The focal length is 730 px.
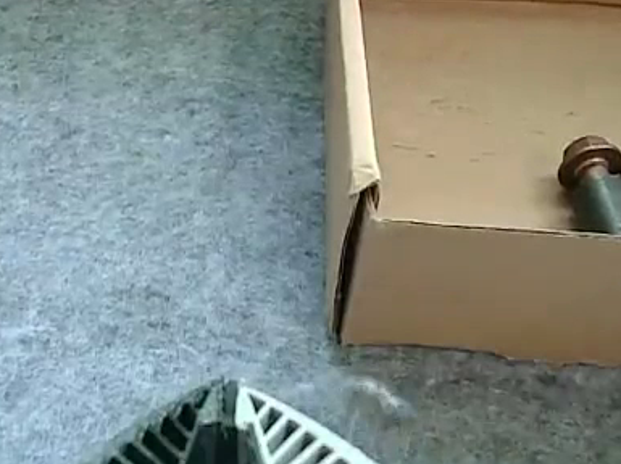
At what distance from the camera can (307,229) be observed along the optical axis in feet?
0.781

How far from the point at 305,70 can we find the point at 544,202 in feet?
0.344

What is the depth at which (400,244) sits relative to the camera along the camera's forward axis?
0.168 m

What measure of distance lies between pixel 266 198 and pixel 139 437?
5.69 inches

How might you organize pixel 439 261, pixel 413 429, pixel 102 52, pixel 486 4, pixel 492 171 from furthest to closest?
pixel 486 4 > pixel 102 52 > pixel 492 171 > pixel 413 429 > pixel 439 261

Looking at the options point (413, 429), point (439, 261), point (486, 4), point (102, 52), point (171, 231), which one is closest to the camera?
point (439, 261)

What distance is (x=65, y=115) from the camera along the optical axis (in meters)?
0.267

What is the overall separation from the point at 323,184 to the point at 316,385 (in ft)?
0.254

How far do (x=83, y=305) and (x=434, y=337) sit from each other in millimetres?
103

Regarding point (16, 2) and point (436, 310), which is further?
point (16, 2)

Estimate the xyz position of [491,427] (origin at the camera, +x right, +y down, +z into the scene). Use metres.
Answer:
(0.049, 0.053, 0.196)

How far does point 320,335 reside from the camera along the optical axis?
0.212 meters

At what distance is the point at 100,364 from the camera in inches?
7.86

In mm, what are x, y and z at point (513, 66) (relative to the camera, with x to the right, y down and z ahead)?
(78, -64, 295)

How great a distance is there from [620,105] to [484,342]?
13.0cm

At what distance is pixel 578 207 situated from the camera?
9.63 inches

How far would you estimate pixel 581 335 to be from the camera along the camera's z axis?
0.198 meters

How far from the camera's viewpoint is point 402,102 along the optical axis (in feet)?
0.913

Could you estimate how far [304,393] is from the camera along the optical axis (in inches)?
7.83

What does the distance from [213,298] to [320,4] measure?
0.524ft

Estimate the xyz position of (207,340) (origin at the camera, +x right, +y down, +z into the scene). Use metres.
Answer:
(-0.030, 0.031, 0.207)

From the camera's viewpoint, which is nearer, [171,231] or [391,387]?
[391,387]

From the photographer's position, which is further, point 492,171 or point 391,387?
point 492,171
